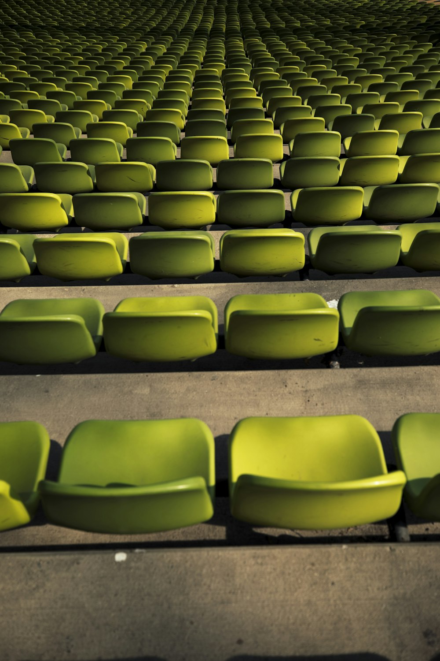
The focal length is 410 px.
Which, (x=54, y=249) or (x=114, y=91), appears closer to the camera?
(x=54, y=249)

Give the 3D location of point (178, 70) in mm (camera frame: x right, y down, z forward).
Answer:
(-787, -4972, 7793)

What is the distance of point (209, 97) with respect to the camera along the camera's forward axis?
624 cm

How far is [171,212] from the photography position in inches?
132

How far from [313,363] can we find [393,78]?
256 inches

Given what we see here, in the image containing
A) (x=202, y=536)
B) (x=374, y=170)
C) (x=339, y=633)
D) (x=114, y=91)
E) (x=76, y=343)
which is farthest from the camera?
(x=114, y=91)

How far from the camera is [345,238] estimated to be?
269cm

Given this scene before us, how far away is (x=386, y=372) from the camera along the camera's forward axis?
235cm

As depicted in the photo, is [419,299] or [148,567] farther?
[419,299]

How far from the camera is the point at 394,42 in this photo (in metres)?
10.1

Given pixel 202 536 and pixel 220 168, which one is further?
pixel 220 168

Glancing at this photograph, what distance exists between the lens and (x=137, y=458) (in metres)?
1.74

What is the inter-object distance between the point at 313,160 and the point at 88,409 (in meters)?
2.97

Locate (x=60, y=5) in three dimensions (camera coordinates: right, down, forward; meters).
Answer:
(-6.32, -12.87, 16.17)

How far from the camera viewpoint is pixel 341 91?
6.27 meters

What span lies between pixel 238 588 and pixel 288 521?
37 cm

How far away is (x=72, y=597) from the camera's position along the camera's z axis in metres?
1.51

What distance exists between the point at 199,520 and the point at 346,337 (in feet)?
4.37

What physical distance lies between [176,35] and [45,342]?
13.2 metres

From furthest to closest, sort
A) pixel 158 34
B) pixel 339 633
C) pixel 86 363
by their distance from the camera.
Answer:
1. pixel 158 34
2. pixel 86 363
3. pixel 339 633

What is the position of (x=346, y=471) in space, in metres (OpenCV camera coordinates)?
(0.52, 0.58, 1.67)

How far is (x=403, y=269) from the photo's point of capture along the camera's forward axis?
129 inches

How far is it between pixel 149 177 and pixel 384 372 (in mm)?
2816
